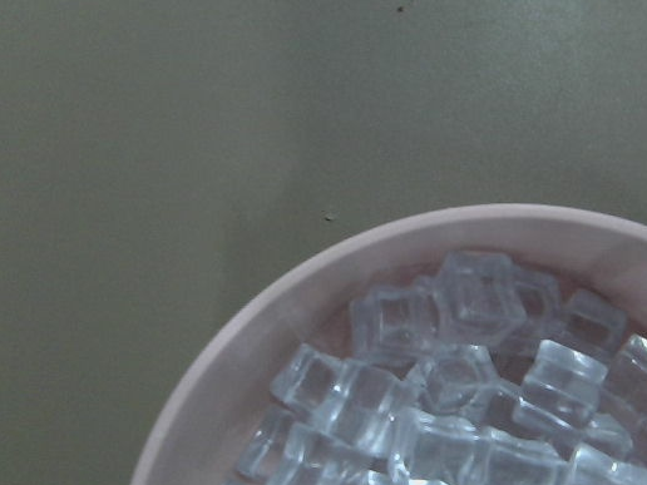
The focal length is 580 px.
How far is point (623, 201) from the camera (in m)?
0.244
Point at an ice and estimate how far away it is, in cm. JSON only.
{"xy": [479, 303], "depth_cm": 18.6}
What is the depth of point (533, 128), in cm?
24.7
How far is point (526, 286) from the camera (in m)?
0.191
